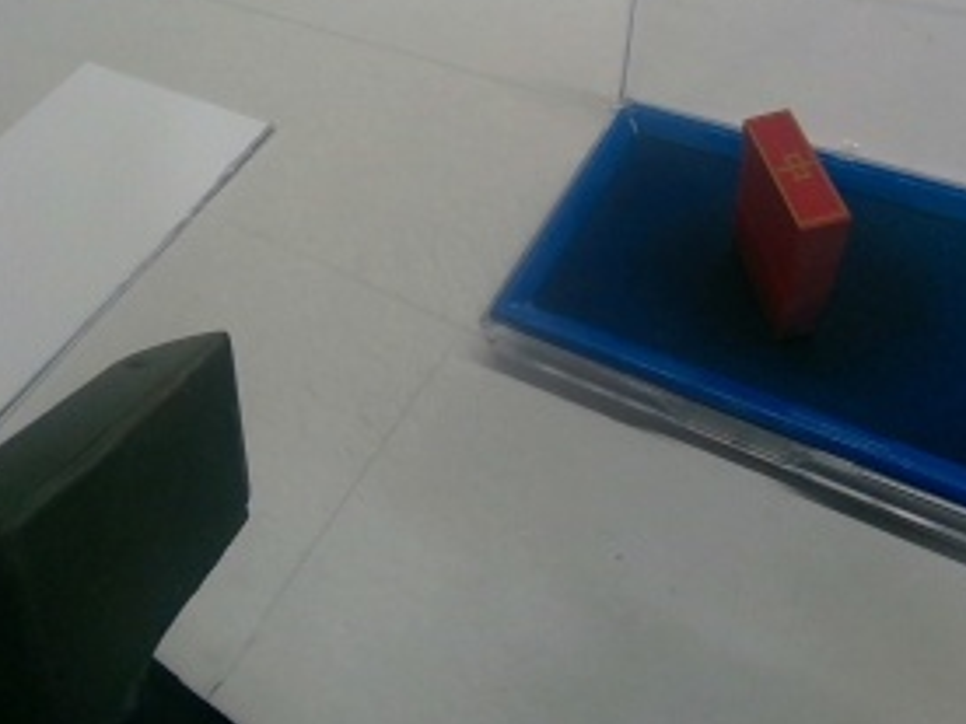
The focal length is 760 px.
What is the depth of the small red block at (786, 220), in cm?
16.3
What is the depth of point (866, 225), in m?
0.196
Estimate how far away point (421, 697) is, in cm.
16.4
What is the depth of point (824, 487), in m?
0.176
